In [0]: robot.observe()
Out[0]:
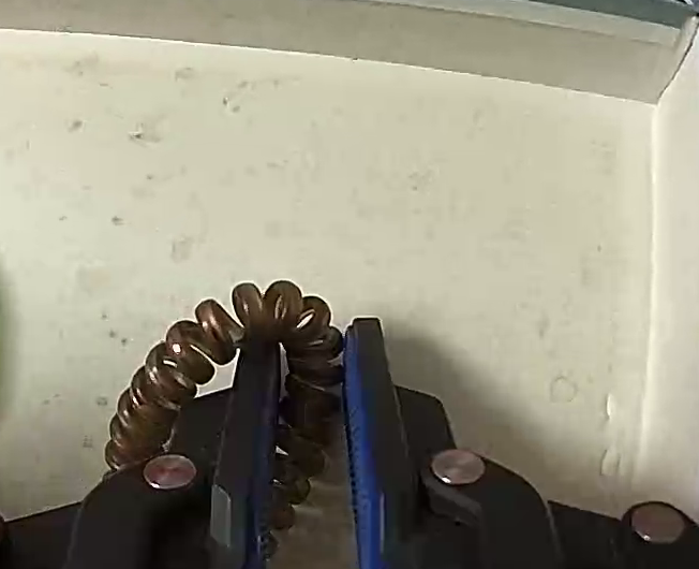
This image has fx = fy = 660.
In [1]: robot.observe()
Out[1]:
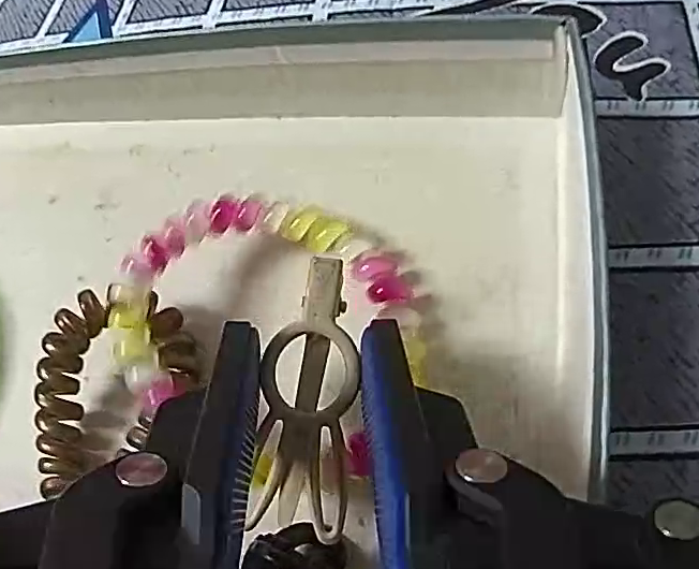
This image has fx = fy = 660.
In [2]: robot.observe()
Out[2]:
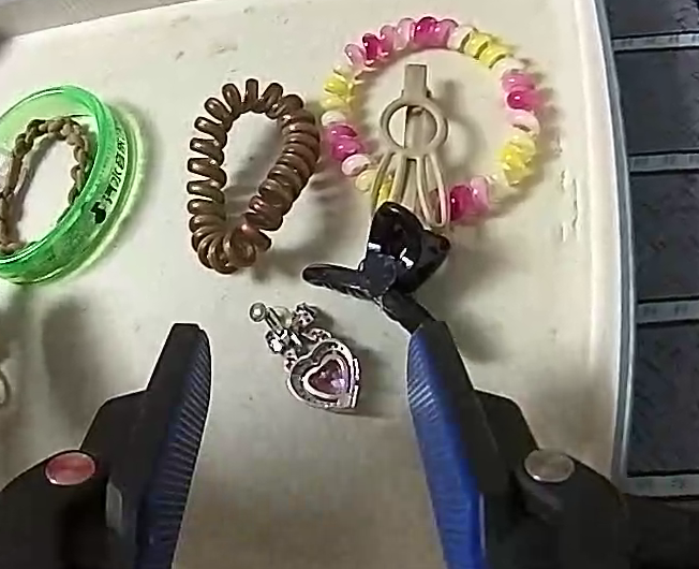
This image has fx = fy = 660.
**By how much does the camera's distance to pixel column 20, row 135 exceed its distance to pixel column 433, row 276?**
0.06 meters.

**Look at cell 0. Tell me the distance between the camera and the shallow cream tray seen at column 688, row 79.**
0.13 meters.

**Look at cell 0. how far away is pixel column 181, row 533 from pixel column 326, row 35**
0.12 meters.

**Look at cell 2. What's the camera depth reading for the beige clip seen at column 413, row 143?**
0.18 meters.

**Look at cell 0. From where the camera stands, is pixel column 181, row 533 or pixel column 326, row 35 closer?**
Pixel column 181, row 533.

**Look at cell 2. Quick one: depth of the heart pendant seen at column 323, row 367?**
0.17 meters.

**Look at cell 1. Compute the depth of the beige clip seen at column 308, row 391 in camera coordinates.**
0.13 meters.

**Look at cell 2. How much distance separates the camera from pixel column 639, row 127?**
0.17 meters.

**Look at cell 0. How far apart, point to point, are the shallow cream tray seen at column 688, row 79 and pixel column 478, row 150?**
0.05 meters.

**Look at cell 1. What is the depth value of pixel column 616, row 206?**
0.15 meters.

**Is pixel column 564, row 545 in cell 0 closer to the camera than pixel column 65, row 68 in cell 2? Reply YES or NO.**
YES.

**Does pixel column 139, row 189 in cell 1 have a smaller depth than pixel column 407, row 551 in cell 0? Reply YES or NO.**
NO.

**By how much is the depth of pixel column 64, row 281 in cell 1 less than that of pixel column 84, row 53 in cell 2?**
0.08 meters.

